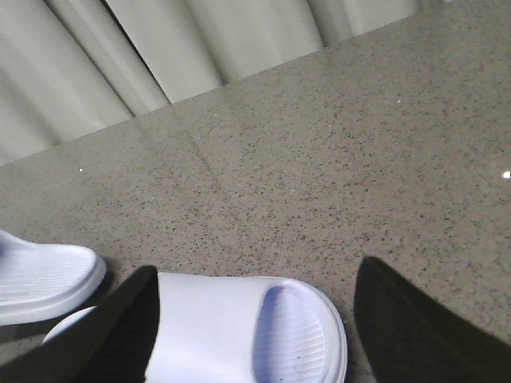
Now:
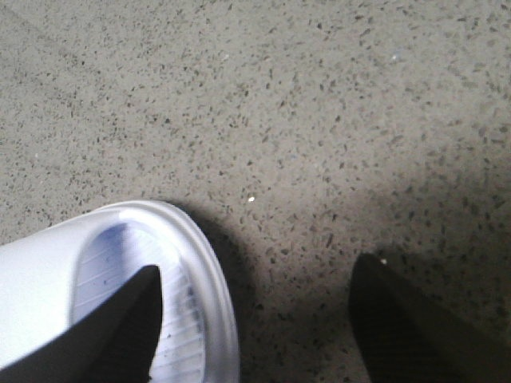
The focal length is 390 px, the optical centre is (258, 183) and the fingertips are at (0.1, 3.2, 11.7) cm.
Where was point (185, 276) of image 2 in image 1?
[318, 324]
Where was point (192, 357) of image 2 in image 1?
[315, 368]
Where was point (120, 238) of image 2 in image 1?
[276, 296]
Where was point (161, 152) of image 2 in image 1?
[304, 258]
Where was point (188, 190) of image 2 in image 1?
[318, 284]
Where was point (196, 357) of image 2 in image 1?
[318, 368]
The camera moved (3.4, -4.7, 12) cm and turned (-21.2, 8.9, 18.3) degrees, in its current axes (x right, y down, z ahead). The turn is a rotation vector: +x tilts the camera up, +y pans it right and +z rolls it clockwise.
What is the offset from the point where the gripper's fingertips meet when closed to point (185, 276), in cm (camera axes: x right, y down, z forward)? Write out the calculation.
In image 1: (318, 324)
Lens distortion: small
Corrected for the turn = (318, 324) rotated by (21.2, -8.9, -18.3) degrees = (272, 161)
Parallax in y = 161 - 276 = -115 px
Pixels from centre = 161 - 183 = -22 px
Depth = (focal length * move down - pixels from centre * move ahead) / parallax = (390 * (-4.7) - (-22) * 12) / (-115) = (-1833 - (-264)) / (-115) = -1569 / (-115) = 13.6 cm
Right of the camera = (x - centre x) * depth / focal length = (185 - 258) * 13.6 / 390 = -2.5 cm
Down from the camera = (y - centre y) * depth / focal length = (276 - 183) * 13.6 / 390 = 3.2 cm
From the fingertips = (right, down, depth) - fingertips = (-2.5, 3.2, 13.6) - (0.1, 3.2, 11.7) = (-2.6, 0.0, 1.9) cm
Between the fingers? no
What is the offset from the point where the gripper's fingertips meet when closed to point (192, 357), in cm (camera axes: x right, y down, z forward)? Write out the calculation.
In image 1: (315, 368)
Lens distortion: small
Corrected for the turn = (315, 368) rotated by (21.2, -8.9, -18.3) degrees = (280, 197)
Parallax in y = 197 - 357 = -160 px
Pixels from centre = 197 - 183 = 14 px
Depth = (focal length * move down - pixels from centre * move ahead) / parallax = (390 * (-4.7) - 14 * 12) / (-160) = (-1833 - 168) / (-160) = -2001 / (-160) = 12.5 cm
Right of the camera = (x - centre x) * depth / focal length = (192 - 258) * 12.5 / 390 = -2.1 cm
Down from the camera = (y - centre y) * depth / focal length = (357 - 183) * 12.5 / 390 = 5.6 cm
From the fingertips = (right, down, depth) - fingertips = (-2.1, 5.6, 12.5) - (0.1, 3.2, 11.7) = (-2.2, 2.4, 0.8) cm
Between the fingers? no
